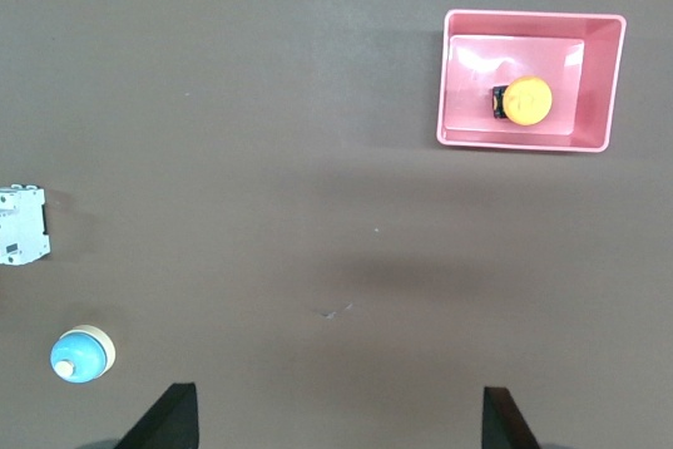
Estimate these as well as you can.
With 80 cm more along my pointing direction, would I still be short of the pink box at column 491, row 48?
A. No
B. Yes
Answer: A
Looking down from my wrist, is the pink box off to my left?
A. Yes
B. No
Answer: B
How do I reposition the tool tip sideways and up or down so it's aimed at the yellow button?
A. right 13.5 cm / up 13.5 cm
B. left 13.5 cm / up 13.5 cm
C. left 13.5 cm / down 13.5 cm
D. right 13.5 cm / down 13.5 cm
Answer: A
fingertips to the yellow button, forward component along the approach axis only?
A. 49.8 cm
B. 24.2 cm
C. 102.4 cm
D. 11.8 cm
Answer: B
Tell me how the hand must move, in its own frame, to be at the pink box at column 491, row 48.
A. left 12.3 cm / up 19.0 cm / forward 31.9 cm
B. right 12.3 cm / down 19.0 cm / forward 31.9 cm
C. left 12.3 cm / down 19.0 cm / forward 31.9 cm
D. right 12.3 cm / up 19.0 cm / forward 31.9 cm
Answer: D
